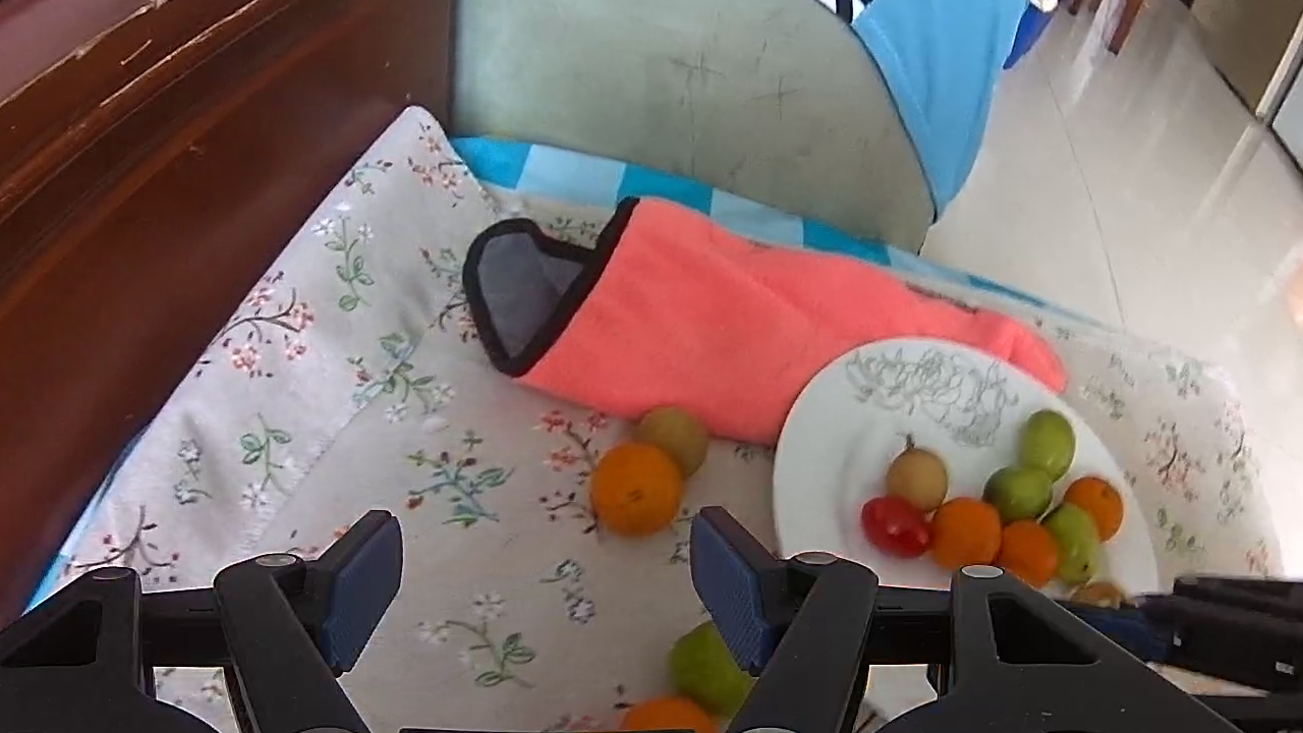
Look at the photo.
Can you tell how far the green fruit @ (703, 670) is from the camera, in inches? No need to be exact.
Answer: 9 in
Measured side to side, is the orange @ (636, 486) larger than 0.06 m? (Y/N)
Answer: N
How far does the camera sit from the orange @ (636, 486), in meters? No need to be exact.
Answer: 0.26 m
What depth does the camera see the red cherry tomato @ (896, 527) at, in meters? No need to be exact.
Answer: 0.26 m
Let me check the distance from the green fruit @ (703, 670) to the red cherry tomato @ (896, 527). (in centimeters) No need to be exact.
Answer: 10 cm
